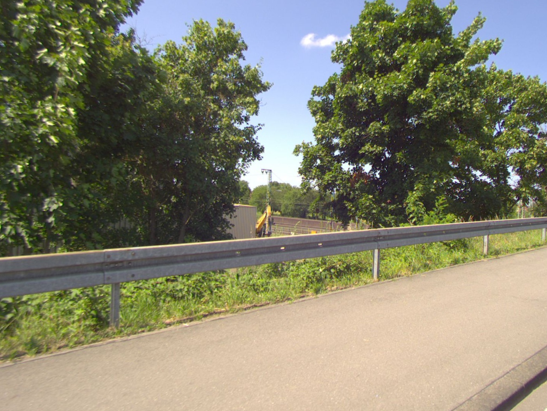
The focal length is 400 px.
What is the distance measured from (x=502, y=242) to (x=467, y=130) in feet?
20.1

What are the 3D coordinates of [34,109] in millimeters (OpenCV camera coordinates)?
(-2932, -1135, 5063)

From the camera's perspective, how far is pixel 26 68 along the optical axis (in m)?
5.53

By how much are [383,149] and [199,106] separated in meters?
8.99

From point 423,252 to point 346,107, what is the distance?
8.08 m

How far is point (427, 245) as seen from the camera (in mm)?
8487

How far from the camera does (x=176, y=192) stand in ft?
30.6

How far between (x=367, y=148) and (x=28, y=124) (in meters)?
11.1

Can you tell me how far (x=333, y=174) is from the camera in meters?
16.3

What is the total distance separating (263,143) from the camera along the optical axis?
9815 mm

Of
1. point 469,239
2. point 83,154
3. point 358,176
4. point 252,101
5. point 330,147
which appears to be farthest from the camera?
point 330,147

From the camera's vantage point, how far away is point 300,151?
16783 mm

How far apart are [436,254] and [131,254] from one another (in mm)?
6244

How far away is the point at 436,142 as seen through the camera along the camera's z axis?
55.6 ft

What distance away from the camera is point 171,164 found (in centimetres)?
927

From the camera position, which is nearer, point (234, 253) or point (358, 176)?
point (358, 176)

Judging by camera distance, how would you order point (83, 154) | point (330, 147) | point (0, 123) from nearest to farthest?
point (0, 123) → point (83, 154) → point (330, 147)

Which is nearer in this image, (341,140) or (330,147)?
(341,140)

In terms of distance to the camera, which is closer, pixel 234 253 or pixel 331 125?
pixel 331 125

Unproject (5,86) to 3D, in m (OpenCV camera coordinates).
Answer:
(-3.49, -1.49, 5.39)

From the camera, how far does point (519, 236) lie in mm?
11264

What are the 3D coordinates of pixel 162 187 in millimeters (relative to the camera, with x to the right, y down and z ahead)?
(-2657, -417, 9831)

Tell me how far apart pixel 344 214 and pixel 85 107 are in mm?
12720
